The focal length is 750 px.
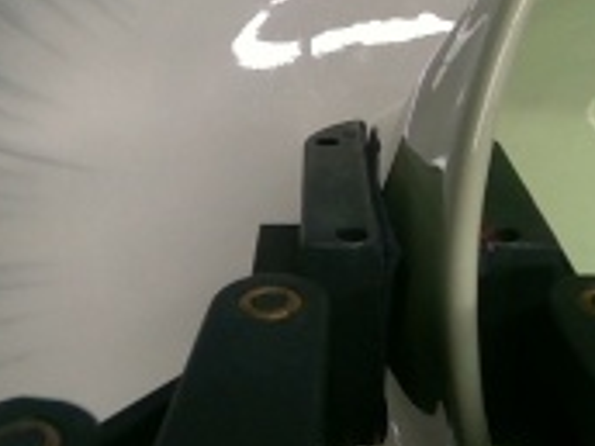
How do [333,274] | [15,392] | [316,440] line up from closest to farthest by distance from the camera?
[316,440]
[333,274]
[15,392]

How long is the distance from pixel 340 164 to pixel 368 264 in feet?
0.072

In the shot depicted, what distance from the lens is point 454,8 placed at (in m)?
0.148

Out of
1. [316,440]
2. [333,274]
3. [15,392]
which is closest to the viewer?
[316,440]

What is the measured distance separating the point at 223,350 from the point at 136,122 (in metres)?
0.078

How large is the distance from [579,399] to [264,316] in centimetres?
2.9

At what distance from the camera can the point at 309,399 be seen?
6.2 cm

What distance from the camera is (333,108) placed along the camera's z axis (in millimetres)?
145

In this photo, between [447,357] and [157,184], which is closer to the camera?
[447,357]

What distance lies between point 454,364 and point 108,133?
84mm

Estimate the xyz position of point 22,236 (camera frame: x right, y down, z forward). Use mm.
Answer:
(-46, 2, 126)

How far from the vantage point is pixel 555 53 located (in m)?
0.135

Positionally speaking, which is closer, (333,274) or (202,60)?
(333,274)

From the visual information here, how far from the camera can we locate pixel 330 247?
79mm

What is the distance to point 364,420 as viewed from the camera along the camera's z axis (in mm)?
79

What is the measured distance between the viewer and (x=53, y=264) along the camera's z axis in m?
0.130

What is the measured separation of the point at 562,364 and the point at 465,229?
0.015 m

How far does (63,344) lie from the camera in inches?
5.17

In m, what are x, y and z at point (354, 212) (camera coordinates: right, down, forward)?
(0.007, -0.001, 0.086)

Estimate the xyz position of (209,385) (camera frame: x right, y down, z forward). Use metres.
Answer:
(-0.007, 0.013, 0.064)

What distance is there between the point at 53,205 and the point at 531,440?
0.285 feet

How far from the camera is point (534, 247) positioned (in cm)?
7.9

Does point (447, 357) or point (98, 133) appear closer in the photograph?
point (447, 357)
